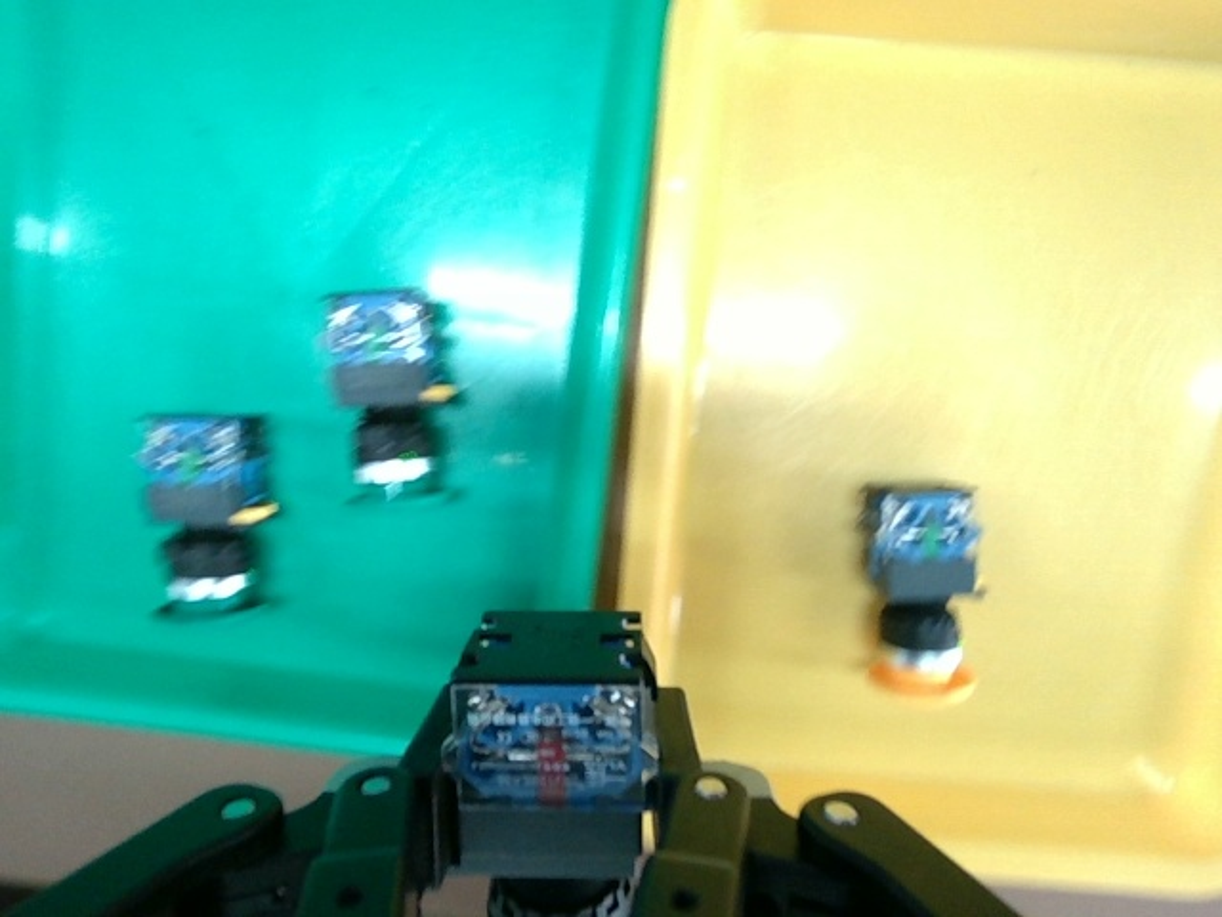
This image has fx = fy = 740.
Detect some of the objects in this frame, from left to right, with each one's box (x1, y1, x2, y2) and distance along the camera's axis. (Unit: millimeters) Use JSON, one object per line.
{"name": "green plastic tray", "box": [0, 0, 666, 753], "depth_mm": 274}
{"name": "yellow plastic tray", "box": [621, 0, 1222, 896], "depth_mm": 277}

